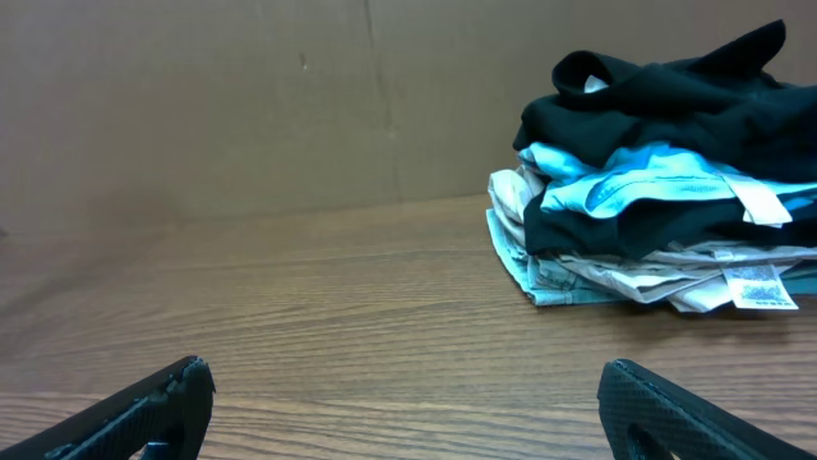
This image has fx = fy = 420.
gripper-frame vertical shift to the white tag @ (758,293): Down 95 millimetres
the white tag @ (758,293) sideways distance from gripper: Right 255 millimetres
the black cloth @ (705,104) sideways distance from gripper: Right 220 millimetres
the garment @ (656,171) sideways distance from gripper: Right 185 millimetres
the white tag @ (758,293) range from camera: 297 millimetres
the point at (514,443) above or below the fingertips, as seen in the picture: Below
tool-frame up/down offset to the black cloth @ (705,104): Up 29 millimetres
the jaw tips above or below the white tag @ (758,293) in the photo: Below
